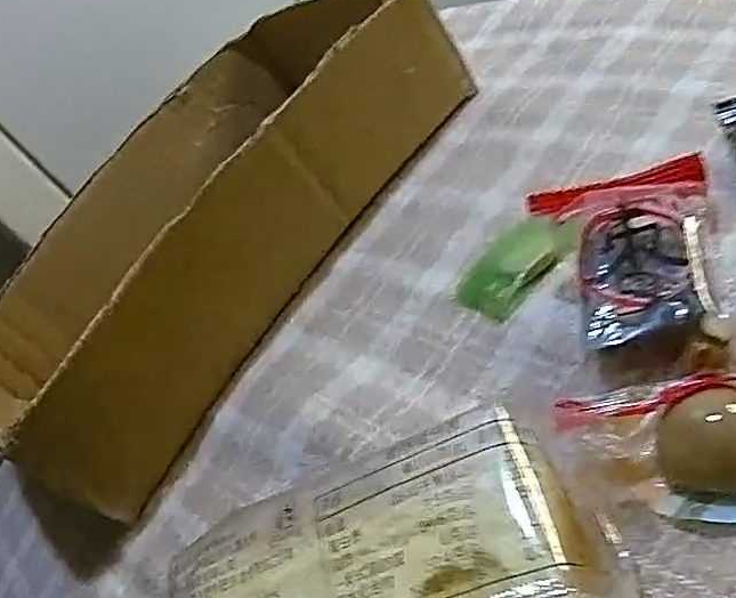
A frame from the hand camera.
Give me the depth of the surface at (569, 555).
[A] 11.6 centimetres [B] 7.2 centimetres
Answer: [A] 11.6 centimetres
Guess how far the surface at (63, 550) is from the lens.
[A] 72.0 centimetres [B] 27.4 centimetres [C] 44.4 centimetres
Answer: [B] 27.4 centimetres
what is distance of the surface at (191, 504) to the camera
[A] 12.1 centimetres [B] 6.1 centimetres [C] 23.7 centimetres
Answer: [C] 23.7 centimetres
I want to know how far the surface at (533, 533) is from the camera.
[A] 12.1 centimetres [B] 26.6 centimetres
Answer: [A] 12.1 centimetres
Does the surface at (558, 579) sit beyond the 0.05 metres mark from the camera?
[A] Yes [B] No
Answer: [A] Yes
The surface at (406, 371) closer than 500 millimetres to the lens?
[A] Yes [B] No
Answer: [A] Yes
